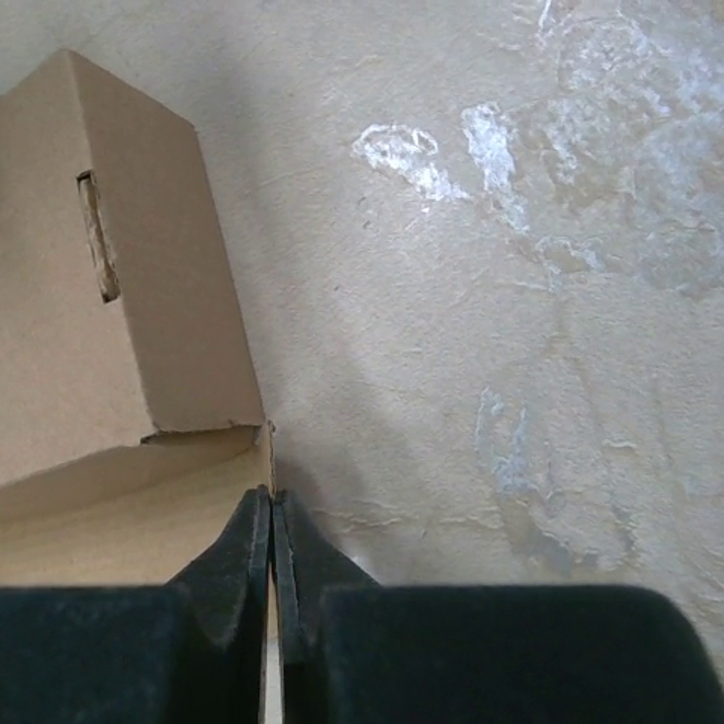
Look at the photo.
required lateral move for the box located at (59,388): Left
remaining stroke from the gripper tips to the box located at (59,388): 1.3 cm
